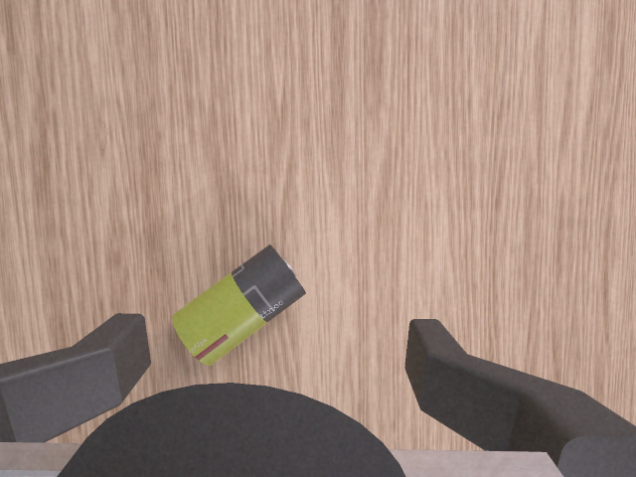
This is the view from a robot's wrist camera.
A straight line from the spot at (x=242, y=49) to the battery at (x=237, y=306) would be 5 inches long.
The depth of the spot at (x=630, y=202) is 10 inches.
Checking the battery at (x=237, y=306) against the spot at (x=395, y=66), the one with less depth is the battery at (x=237, y=306).
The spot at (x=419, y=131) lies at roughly 8 inches from the camera.
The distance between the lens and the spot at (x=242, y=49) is 7 inches.
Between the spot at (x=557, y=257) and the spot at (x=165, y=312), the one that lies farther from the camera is the spot at (x=557, y=257).
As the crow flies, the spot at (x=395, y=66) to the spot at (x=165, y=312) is 8 inches.
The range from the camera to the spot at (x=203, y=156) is 7 inches.
